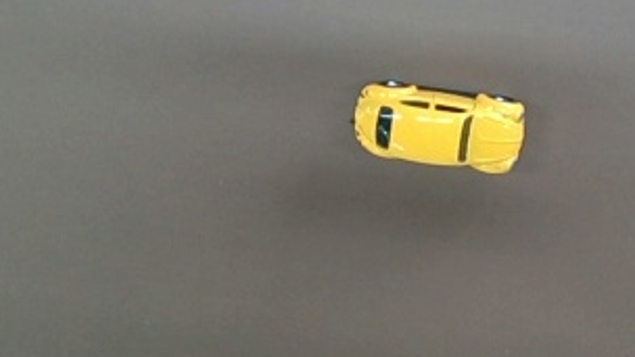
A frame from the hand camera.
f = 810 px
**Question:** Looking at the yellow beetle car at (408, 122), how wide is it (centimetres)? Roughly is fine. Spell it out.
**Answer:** Four centimetres.

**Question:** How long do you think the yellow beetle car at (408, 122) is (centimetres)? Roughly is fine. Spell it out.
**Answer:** Ten centimetres.

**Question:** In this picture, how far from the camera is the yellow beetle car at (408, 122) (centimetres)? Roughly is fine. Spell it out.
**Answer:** Forty-nine centimetres.

